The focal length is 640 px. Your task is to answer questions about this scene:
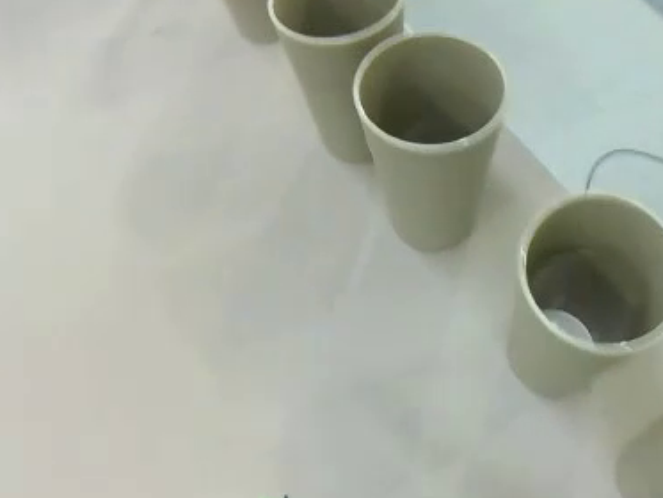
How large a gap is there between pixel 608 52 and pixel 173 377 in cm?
155.6

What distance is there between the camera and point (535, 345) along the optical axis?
324mm

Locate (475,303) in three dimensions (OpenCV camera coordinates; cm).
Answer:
(10.4, 3.9, 45.6)

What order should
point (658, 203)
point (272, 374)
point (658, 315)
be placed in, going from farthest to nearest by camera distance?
point (658, 203)
point (272, 374)
point (658, 315)

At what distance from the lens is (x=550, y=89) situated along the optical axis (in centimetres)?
156.8

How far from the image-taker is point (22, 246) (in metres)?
0.549

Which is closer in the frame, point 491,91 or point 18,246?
point 491,91

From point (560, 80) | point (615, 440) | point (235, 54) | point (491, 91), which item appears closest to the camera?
point (491, 91)

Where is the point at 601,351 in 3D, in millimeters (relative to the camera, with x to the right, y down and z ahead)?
(124, 46, 274)

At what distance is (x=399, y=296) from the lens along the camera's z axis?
0.469 metres

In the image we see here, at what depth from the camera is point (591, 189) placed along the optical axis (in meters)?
1.435

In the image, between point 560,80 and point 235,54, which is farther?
point 560,80

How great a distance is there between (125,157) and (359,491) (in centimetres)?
35.6

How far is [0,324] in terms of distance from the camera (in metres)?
0.521

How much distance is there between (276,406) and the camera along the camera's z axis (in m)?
0.451

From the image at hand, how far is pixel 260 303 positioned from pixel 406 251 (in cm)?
11.7

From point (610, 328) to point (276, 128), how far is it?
318 mm

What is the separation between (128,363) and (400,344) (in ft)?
0.702

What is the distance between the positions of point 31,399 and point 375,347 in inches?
11.49

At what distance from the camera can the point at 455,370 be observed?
439 mm

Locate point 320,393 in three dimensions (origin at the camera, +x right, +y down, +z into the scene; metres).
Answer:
(-0.009, 0.103, 0.449)

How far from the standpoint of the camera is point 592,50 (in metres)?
1.601
